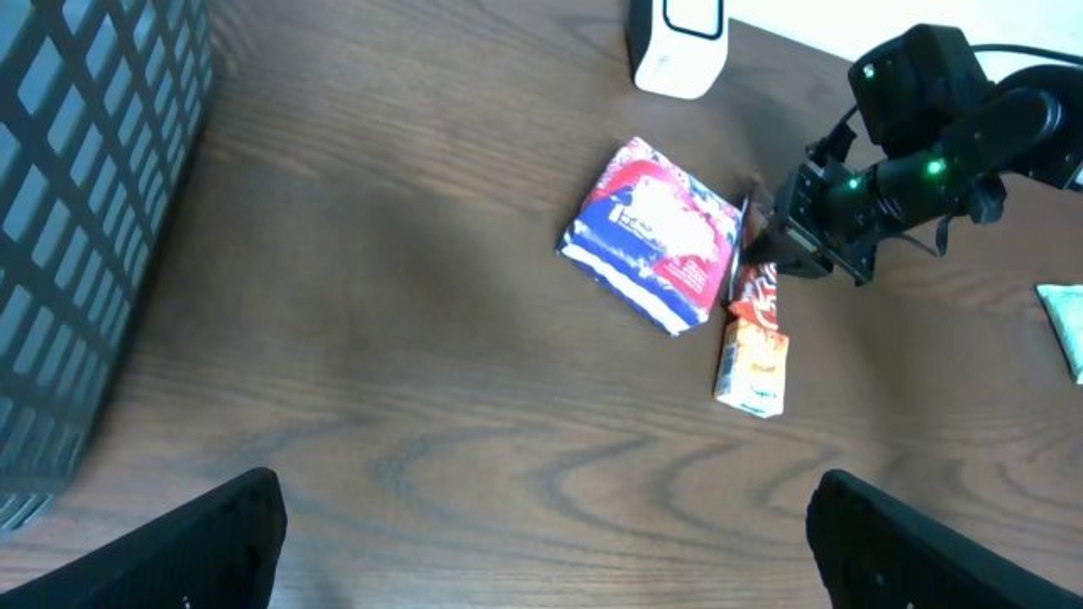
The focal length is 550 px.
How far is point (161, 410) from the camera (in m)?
0.336
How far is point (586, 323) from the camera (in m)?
0.463
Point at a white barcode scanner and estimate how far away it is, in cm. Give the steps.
Position in the image: (679, 27)
Edges: (630, 49), (726, 49)
Span in the image = 726 - 630 = 96 px
Real span ~ 9.5 cm
Distance from the camera = focal length * real span / span in the image = 550 * 9.5 / 96 = 54.4 cm
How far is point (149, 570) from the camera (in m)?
0.065
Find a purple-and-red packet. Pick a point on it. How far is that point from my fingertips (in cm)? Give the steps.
Where the fingertips would meet: at (538, 499), depth ~ 9.5 cm
Purple-and-red packet: at (652, 230), depth ~ 46.4 cm
Ahead = object depth - fingertip depth = 46.4 - 9.5 = 36.9 cm
Right of the fingertips ~ 9.2 cm
Down from the fingertips ~ -9.7 cm
Total distance = sqrt(ahead**2 + right**2 + down**2) = sqrt(36.9**2 + 9.2**2 + (-9.7)**2) = 39.2 cm
